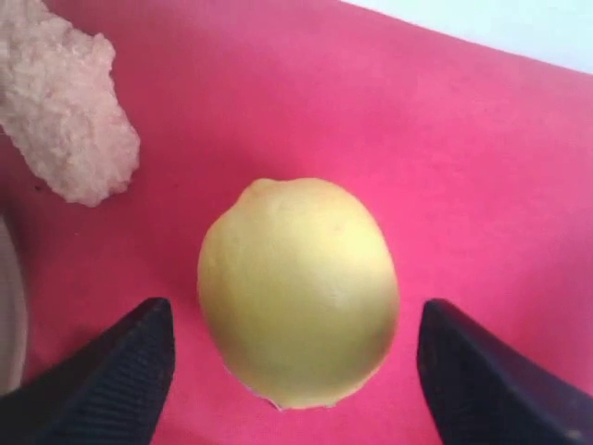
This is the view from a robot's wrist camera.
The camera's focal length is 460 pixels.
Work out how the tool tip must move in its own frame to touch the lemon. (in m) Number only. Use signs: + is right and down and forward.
[-0.001, -0.019, -0.006]
